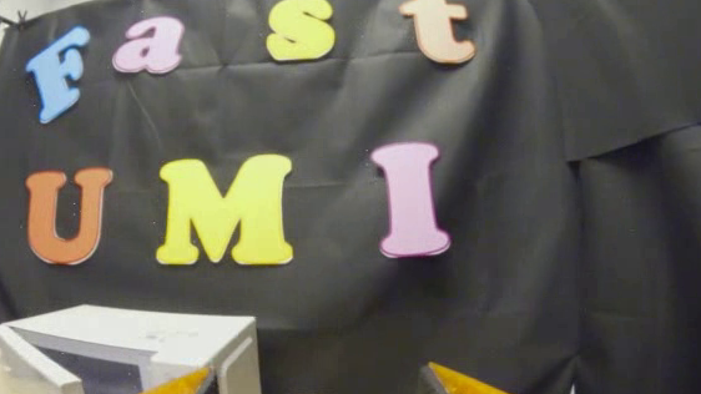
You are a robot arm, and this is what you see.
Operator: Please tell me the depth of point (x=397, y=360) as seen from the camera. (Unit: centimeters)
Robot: Approx. 85.2 centimeters.
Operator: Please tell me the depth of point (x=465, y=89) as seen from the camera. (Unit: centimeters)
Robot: Approx. 94.2 centimeters.
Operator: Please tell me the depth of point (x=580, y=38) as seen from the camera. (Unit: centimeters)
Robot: Approx. 79.3 centimeters.
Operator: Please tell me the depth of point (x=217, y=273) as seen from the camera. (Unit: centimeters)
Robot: Approx. 90.8 centimeters.
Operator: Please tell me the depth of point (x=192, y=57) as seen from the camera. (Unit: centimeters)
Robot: Approx. 101.0 centimeters.
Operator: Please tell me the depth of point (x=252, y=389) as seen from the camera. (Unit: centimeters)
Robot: Approx. 64.9 centimeters.
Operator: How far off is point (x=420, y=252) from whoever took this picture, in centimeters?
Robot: Approx. 88.5 centimeters.
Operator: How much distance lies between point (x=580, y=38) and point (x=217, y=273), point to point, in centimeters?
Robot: Approx. 112.6 centimeters.
